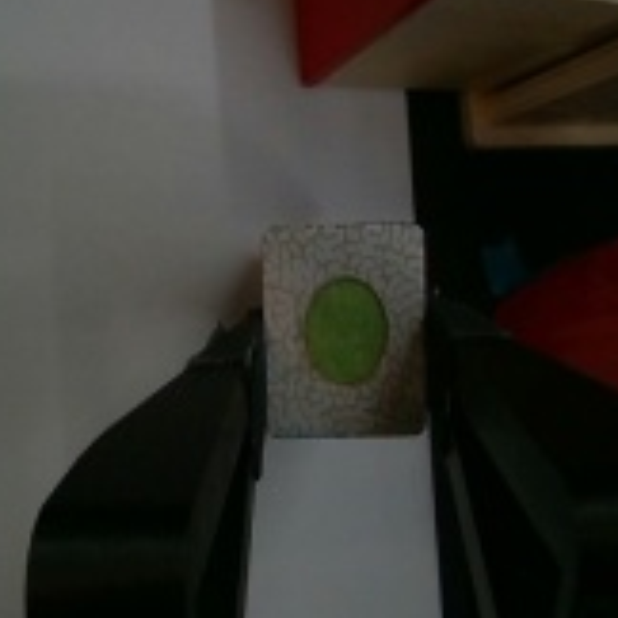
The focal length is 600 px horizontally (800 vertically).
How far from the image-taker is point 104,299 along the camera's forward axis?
0.205 m

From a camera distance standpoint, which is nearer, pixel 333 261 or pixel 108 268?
pixel 333 261

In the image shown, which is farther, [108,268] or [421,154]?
[421,154]

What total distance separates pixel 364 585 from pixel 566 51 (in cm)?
18.4

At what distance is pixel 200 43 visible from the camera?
0.222 m

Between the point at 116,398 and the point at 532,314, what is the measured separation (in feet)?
0.572

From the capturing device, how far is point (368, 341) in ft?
0.449

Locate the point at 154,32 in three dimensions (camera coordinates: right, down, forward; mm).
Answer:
(-56, -75, 213)

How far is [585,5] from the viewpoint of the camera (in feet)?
0.615

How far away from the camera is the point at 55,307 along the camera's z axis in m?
0.197

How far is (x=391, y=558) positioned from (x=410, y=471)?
2.9 cm

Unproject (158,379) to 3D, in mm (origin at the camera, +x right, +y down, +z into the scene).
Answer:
(-53, 19, 214)

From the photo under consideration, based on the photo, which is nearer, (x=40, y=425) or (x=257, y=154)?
(x=40, y=425)

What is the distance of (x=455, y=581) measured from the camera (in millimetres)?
280

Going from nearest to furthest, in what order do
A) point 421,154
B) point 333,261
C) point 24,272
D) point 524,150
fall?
point 333,261, point 24,272, point 421,154, point 524,150

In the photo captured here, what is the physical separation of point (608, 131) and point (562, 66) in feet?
0.383

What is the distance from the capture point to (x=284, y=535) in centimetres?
23.7

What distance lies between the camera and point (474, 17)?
18.8cm

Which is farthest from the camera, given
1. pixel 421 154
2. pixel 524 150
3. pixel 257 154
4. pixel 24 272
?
pixel 524 150

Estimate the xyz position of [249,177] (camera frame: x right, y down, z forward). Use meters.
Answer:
(-0.023, -0.039, 0.231)

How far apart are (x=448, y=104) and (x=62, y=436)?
0.200 m

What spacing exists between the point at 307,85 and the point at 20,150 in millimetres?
110

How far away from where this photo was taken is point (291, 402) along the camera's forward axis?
139mm
